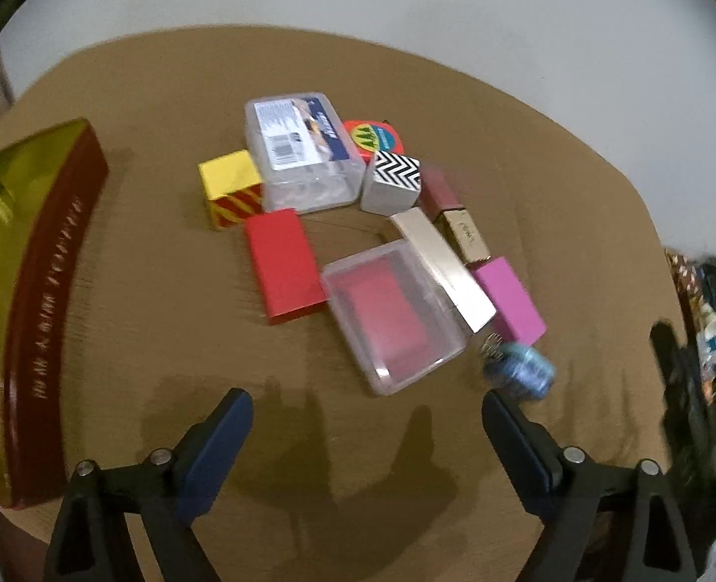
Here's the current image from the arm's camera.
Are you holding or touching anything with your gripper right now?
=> No, nothing.
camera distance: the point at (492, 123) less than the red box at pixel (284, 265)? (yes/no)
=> No
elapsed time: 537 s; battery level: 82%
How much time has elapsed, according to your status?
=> The elapsed time is 537 seconds.
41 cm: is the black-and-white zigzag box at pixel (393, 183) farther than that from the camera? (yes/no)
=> No
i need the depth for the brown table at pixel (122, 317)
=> Roughly 12.5 cm
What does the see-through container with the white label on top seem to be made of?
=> Clear plastic.
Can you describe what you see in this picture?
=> Several small colourful boxes and clear plastic containers are grouped on a brown surface, with a larger dark red and yellow box or tin at the left and my two dark gripper fingers at the bottom.
